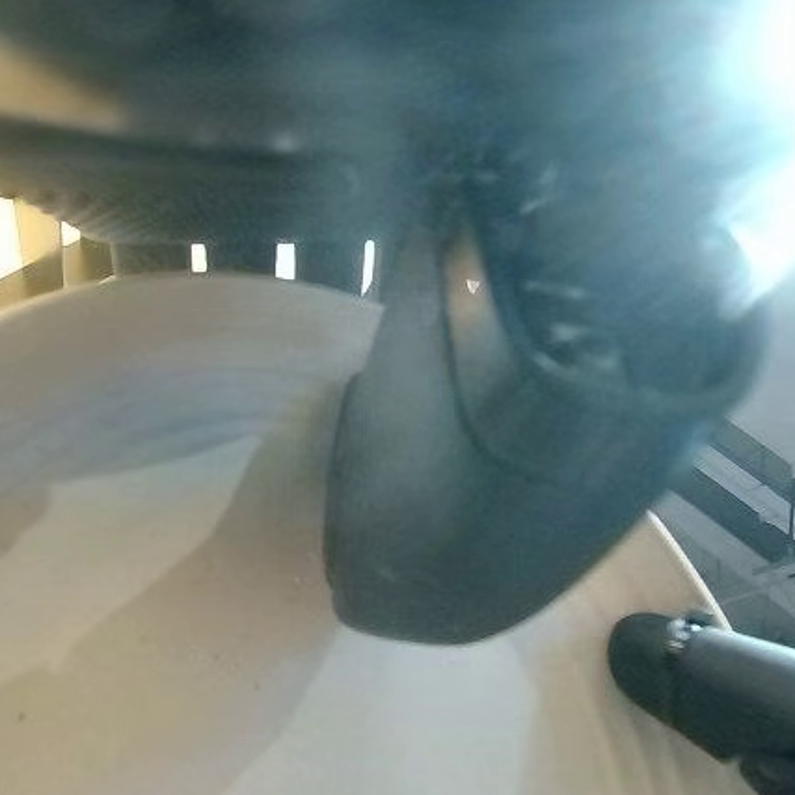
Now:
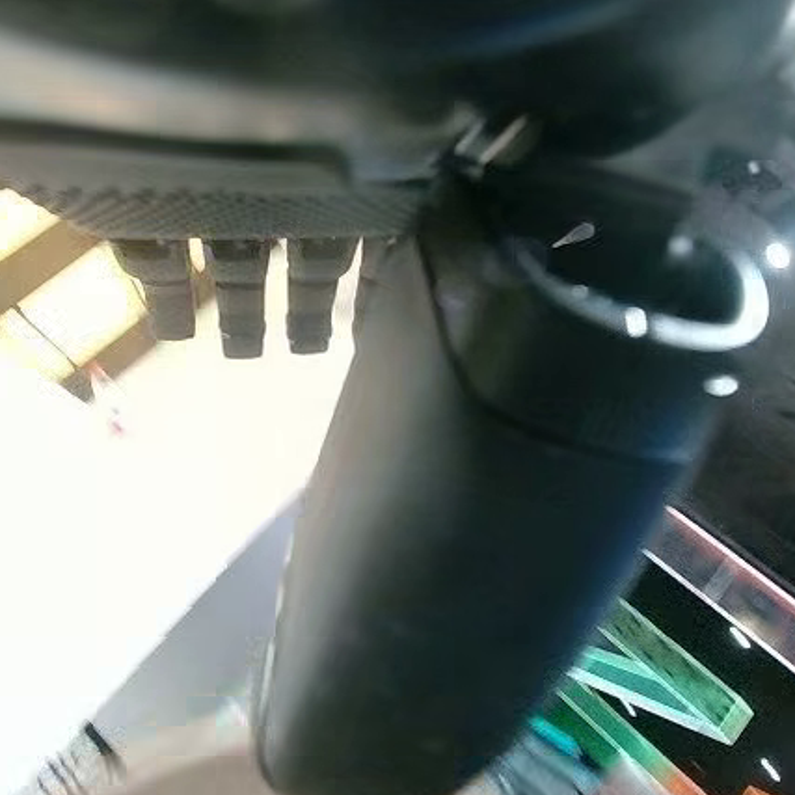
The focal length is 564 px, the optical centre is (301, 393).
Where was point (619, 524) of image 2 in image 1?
on the gripper
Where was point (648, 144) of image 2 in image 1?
on the gripper
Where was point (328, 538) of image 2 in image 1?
moved
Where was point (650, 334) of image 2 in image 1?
moved
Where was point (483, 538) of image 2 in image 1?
on the gripper
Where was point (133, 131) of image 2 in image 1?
on the gripper
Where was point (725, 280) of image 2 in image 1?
on the gripper
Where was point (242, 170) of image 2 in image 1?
on the gripper
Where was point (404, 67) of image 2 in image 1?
on the gripper
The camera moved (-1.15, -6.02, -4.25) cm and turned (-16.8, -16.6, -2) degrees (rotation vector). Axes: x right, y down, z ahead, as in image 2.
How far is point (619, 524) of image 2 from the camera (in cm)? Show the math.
Match in image 1: it moves with the camera, so can't triangulate
Estimated depth ~ 5.7 cm
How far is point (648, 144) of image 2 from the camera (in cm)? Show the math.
Match in image 1: it moves with the camera, so can't triangulate
Estimated depth ~ 5.2 cm
